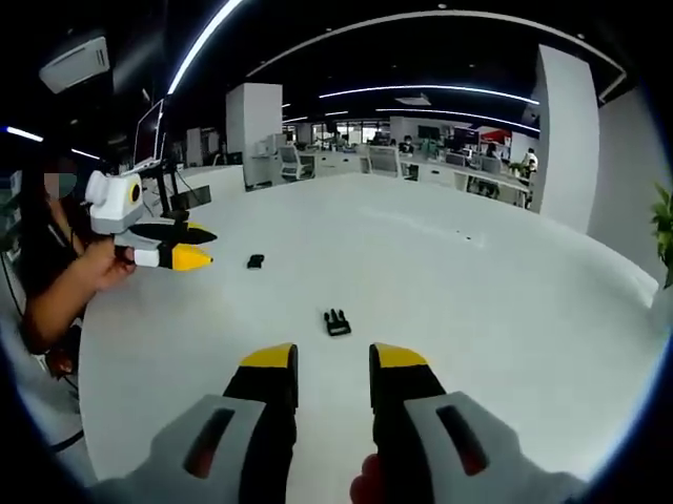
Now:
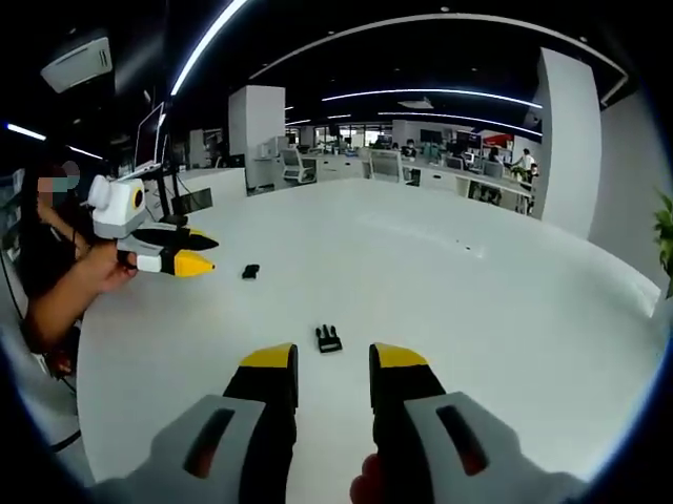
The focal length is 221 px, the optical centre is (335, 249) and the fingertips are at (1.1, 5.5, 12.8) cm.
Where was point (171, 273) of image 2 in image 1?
[169, 267]
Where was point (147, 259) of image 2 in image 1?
[145, 254]
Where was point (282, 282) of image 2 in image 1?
[283, 275]
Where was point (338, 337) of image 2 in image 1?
[347, 321]
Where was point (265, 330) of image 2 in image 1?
[267, 322]
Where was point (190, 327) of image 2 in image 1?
[189, 322]
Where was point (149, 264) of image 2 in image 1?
[147, 258]
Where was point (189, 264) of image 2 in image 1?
[187, 257]
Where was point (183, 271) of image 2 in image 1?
[181, 265]
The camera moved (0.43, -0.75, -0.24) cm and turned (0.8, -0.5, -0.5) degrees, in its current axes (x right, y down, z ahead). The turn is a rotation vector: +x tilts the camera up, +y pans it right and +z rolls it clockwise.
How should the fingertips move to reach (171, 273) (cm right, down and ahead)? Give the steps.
Match in image 1: (169, 267)
Lens distortion: too large to triangulate
Depth: about 20.6 cm
Right of the camera: about -19.2 cm
Down from the camera: about 2.8 cm
Offset = (right, down, depth) - fingertips = (-19.2, 2.8, 20.6) - (1.1, 5.5, 12.8) = (-20.3, -2.7, 7.8) cm
Between the fingers? no
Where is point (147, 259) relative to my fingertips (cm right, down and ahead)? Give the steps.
Match in image 1: (145, 254)
Lens distortion: too large to triangulate
Depth: about 18.7 cm
Right of the camera: about -21.8 cm
Down from the camera: about 1.2 cm
Offset = (right, down, depth) - fingertips = (-21.8, 1.2, 18.7) - (1.1, 5.5, 12.8) = (-22.9, -4.3, 5.9) cm
Between the fingers? no
